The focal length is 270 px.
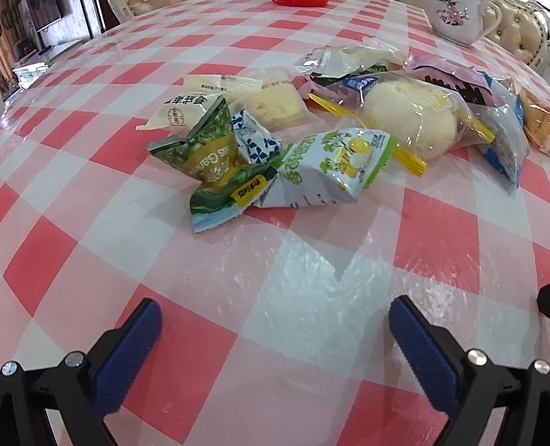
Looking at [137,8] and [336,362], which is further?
[137,8]

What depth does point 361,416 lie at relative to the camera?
0.09m

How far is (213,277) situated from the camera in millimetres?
123

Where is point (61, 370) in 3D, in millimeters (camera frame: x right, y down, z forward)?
(-63, 43, 53)

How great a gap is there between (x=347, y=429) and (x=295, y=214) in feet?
0.35

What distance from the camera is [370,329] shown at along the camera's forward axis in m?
0.11

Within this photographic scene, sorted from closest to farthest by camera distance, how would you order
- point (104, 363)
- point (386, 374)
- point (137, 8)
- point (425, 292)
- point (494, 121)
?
1. point (104, 363)
2. point (386, 374)
3. point (425, 292)
4. point (494, 121)
5. point (137, 8)

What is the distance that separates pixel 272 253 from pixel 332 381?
65 mm

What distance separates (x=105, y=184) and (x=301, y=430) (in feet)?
0.59

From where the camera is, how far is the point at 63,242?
5.25 inches

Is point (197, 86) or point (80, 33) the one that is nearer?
point (197, 86)

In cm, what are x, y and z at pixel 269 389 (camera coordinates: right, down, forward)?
(-0.2, 6.6, 9.5)

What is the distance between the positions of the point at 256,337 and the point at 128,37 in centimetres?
59.0

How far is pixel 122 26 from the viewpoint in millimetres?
488

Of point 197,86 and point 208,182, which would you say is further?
point 197,86

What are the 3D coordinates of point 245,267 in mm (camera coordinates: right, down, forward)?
(-14, 21, 127)

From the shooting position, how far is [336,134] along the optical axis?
13.5 cm

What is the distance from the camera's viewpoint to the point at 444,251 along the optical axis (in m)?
0.13

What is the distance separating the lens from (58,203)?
0.496 ft

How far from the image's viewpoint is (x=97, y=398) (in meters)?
0.05

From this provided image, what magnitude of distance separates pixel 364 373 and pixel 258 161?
11.7 centimetres

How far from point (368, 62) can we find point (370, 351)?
0.21m

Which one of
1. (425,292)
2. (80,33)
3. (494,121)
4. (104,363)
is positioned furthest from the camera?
(80,33)
